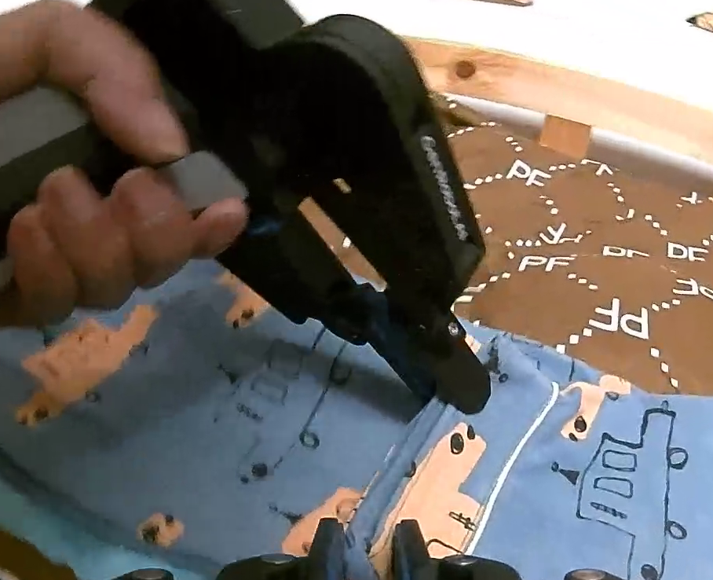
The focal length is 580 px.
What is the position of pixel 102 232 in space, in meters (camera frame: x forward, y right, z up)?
(0.137, -0.063, 0.016)

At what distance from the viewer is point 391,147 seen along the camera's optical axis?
0.145 metres

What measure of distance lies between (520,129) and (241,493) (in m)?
0.453

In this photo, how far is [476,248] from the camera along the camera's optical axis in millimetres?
170

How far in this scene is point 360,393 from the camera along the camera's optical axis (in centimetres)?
25.2

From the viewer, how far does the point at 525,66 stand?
51.8cm

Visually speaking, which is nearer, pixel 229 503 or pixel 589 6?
pixel 229 503

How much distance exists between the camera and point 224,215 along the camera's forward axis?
16.0cm

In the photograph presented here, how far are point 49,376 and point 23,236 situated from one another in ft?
0.492

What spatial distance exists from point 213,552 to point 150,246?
0.105 meters

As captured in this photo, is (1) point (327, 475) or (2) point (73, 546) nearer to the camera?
(2) point (73, 546)

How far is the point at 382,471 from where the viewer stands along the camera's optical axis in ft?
0.680

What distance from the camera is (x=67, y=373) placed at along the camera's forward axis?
0.254 metres

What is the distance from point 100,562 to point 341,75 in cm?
17.1

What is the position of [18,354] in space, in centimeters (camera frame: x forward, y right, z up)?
(25.6, -16.8, -2.5)

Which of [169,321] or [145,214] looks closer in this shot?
[145,214]

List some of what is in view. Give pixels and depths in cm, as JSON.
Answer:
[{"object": "pants", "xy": [237, 395], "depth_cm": 25.1}]

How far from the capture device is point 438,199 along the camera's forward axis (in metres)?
0.156
